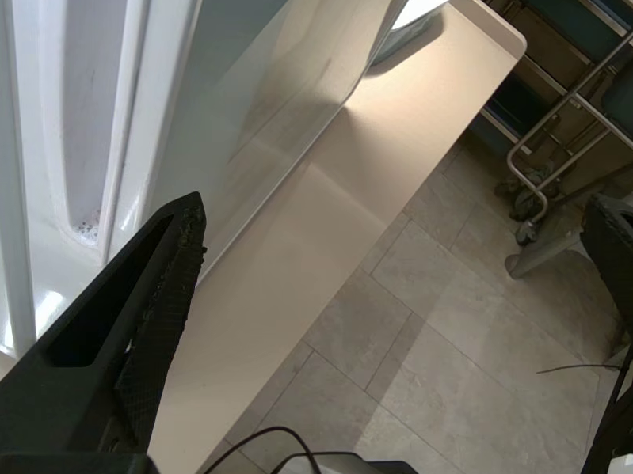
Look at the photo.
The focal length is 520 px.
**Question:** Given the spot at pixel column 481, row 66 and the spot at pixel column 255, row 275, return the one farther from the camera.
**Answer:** the spot at pixel column 481, row 66

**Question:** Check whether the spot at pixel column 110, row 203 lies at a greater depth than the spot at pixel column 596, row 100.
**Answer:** no

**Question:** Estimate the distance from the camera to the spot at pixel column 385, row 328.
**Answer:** 1.53 m

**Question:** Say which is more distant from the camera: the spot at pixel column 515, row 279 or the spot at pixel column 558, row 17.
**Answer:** the spot at pixel column 515, row 279

